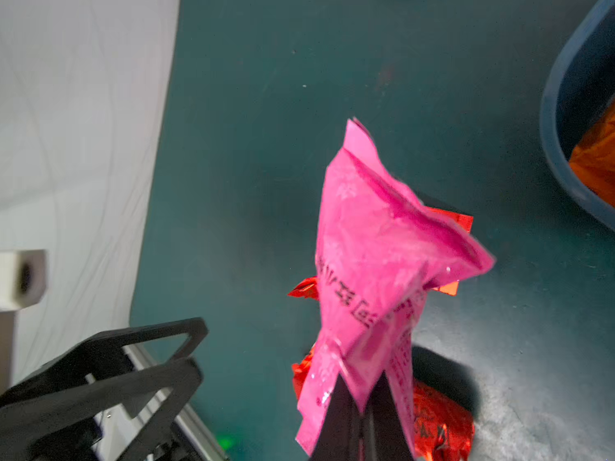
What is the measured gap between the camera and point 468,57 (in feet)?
0.634

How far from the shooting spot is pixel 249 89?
36.2 cm

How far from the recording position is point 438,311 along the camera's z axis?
7.79 inches

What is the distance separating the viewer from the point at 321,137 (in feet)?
0.925

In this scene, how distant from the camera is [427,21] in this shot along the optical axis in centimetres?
21.6

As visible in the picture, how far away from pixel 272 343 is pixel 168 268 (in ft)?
0.798

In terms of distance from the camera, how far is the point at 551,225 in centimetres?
15.6

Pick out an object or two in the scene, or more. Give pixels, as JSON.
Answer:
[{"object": "pink bag", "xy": [374, 256]}]

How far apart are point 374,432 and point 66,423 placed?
0.451 ft

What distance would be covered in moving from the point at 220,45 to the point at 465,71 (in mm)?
354

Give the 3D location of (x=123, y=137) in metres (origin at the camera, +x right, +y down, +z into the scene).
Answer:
(-0.287, -0.139, 0.478)

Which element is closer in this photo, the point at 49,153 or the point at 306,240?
the point at 306,240

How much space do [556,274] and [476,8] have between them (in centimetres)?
19.0

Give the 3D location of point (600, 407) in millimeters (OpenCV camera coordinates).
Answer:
(166, 94, 138)

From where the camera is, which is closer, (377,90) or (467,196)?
(467,196)

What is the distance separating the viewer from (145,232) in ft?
1.727

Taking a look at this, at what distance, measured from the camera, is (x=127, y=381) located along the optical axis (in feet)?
0.473

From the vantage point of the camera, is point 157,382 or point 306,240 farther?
point 306,240
